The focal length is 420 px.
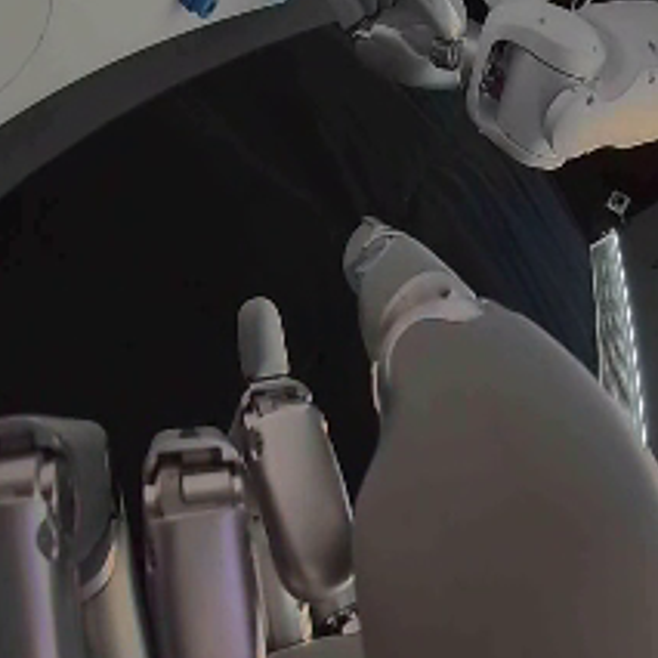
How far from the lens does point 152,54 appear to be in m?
0.304

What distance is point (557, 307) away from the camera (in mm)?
1776

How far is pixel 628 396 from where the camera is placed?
1632 millimetres

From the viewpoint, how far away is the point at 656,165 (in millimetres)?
2146

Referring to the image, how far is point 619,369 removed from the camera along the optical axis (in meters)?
1.778

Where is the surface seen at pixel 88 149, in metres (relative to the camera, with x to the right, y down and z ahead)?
(-0.191, -0.116, 0.294)

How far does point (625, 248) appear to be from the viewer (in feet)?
7.522

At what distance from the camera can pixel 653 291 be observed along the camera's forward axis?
1876mm

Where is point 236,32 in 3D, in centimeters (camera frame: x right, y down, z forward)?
(-9.9, -24.4, 39.1)

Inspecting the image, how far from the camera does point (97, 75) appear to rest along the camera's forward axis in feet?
0.859

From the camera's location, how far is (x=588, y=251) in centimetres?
242.1
